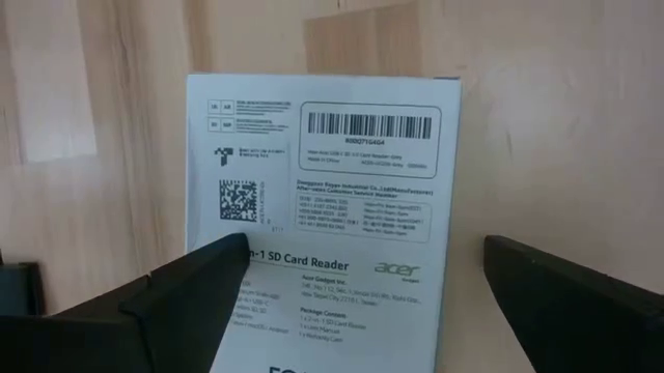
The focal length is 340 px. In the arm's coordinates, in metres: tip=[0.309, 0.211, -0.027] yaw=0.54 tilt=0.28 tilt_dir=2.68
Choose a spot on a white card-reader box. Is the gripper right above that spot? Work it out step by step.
White card-reader box: pixel (327, 197)
Going straight down, the gripper lands at: (365, 244)
Error right in the picture ≈ -0.011 m
Error up in the picture ≈ 0.017 m
Picture right, in the arm's axes = (cos(yaw), sin(yaw)) = (cos(0.54), sin(0.54)) = (0.858, 0.514)
Picture up, in the arm's axes = (-sin(yaw), cos(yaw)) = (-0.514, 0.858)
Move = error right · picture right + error up · picture up = -0.011 · (0.858, 0.514) + 0.017 · (-0.514, 0.858) = (-0.018, 0.009) m
Goal = tip + move = (0.309, 0.211) + (-0.018, 0.009) = (0.291, 0.220) m
Distance to move = √((-0.018)² + 0.009²) = 0.02012 m
Lined up (within 0.02 m)? 0.02012 ≥ 0.02, so no
